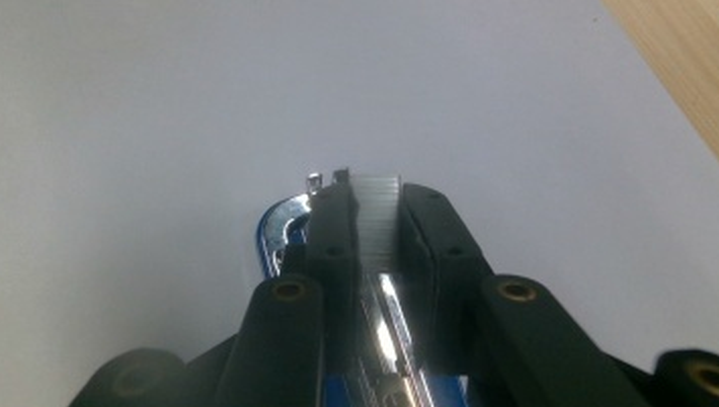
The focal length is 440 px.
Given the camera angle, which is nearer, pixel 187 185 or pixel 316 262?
pixel 316 262

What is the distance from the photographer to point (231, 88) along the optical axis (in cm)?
19.8

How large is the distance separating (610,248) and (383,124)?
0.351 ft

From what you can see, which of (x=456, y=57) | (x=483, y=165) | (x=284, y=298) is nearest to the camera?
(x=284, y=298)

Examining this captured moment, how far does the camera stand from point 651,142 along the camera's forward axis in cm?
20.6

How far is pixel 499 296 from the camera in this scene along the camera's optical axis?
0.223 feet

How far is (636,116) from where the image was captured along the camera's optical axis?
211 mm

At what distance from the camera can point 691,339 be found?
17.5 cm

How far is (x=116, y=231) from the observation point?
0.555ft

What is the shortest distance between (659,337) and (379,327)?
0.132 metres

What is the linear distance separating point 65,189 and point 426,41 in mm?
176

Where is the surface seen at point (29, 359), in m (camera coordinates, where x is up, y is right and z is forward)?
(-0.055, -0.117, 0.150)

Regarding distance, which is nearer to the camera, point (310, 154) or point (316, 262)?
point (316, 262)

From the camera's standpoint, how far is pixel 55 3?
20.7cm

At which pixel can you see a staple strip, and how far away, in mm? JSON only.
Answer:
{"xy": [373, 203], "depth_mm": 98}

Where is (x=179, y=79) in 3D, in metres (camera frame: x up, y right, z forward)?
(0.057, -0.083, 0.197)

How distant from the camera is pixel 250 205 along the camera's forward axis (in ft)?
0.585

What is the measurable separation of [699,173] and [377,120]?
0.145 metres
